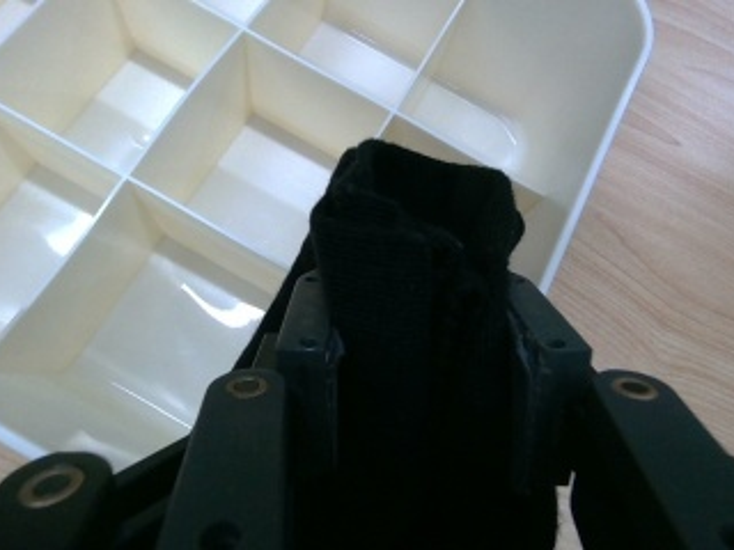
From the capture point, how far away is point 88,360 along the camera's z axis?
6.87 inches

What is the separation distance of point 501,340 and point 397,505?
0.107 feet

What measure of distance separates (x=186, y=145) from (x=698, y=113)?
0.788 ft

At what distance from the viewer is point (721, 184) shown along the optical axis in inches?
9.25

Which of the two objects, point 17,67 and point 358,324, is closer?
point 358,324

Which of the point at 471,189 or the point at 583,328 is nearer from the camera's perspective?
the point at 471,189

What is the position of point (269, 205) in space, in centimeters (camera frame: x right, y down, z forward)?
(-3.9, -2.8, 19.8)

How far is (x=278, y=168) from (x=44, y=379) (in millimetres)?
111

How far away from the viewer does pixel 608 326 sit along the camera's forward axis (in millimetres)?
207

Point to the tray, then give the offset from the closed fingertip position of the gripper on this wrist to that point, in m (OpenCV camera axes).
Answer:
[597,150], offset (0.055, -0.041, 0.024)

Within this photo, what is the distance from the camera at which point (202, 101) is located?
0.539 ft

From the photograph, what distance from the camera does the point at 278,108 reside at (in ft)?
0.64

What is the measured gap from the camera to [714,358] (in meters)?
0.21

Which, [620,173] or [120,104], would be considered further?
[620,173]

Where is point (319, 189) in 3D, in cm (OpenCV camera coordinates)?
(-1.9, -3.5, 20.2)

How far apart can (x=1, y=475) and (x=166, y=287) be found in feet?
0.26

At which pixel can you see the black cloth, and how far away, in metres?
[414, 276], 0.078 metres

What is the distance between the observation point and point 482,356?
82 millimetres

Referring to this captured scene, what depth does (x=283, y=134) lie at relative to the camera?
0.676 feet
